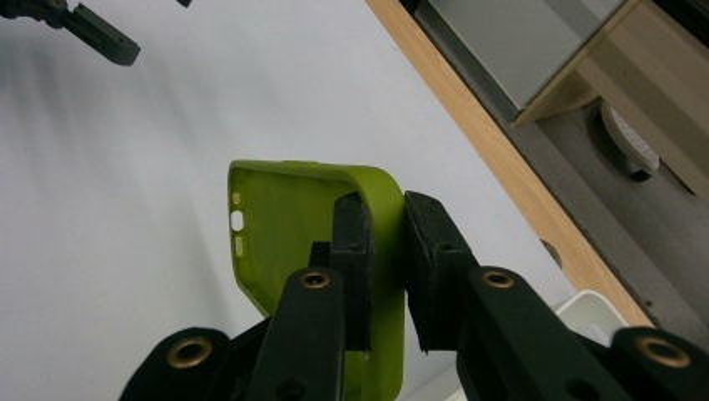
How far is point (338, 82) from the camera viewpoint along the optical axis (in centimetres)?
46.9

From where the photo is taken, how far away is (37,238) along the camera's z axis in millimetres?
277

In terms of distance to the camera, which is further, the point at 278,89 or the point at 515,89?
the point at 515,89

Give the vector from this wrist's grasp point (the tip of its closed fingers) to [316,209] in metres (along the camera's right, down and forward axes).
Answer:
(-0.023, -0.003, 0.031)

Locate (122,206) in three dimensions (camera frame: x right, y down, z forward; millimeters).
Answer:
(-197, 5, 309)

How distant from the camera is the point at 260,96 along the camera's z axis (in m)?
0.418

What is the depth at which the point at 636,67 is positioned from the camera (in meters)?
1.185

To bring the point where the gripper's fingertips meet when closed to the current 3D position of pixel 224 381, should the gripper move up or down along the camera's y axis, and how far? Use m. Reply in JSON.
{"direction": "down", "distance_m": 0.021}

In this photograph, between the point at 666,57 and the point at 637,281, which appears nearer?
the point at 666,57

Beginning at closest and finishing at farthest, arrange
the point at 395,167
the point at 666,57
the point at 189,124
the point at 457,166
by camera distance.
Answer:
1. the point at 189,124
2. the point at 395,167
3. the point at 457,166
4. the point at 666,57

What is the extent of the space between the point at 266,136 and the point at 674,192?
6.700ft

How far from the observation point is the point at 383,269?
3.54 inches

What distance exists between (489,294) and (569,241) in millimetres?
483

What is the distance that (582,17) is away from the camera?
123.8 cm

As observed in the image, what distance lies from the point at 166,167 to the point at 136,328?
0.477 feet

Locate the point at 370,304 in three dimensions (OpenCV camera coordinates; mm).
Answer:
(4, 25, 87)

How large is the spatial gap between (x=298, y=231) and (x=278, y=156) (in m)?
0.231

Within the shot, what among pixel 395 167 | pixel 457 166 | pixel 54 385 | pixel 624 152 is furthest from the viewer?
pixel 624 152

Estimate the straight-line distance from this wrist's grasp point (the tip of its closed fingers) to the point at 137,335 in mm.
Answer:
244

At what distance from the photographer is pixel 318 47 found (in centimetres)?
49.3

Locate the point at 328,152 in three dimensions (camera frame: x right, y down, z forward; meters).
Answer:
(-0.028, -0.052, 0.404)

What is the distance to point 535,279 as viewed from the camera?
0.397 meters

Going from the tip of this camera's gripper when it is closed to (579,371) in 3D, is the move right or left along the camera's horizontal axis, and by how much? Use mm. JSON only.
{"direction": "right", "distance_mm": 21}

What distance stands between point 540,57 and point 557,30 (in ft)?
0.346

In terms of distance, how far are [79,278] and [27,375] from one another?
0.066 m

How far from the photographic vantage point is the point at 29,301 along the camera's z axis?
0.256 metres

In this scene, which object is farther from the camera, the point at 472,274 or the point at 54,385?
the point at 54,385
